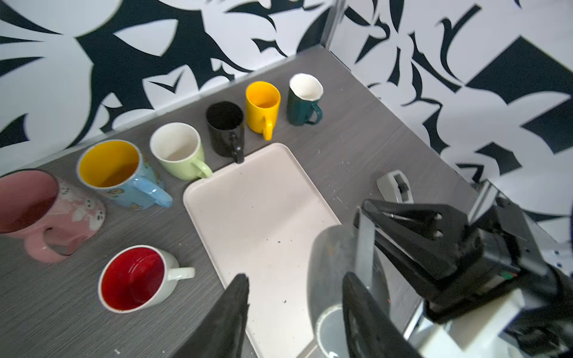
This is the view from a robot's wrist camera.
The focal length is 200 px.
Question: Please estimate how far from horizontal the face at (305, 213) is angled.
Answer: Approx. 2°.

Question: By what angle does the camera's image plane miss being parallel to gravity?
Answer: Approx. 63°.

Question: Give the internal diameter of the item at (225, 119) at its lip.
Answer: Approx. 7.3 centimetres.

